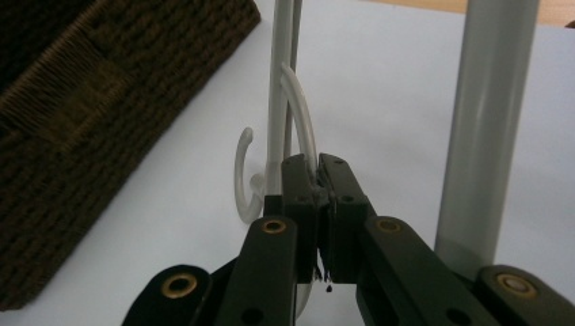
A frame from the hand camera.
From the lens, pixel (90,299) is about 254 mm away.
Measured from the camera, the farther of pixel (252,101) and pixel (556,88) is pixel (252,101).
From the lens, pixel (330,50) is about 274 mm away.
